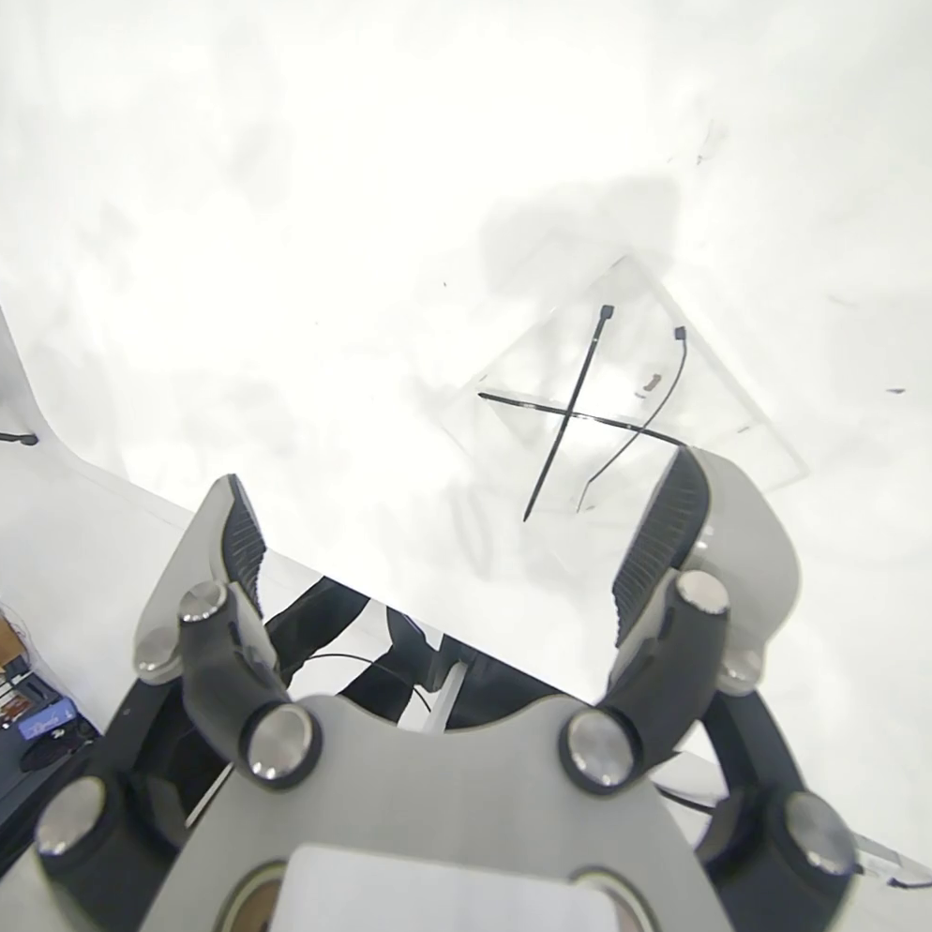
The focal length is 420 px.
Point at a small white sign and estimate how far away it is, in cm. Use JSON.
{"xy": [352, 911], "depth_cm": 4.4}
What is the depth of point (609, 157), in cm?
14.8
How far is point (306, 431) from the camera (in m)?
0.264
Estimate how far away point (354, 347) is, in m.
0.223
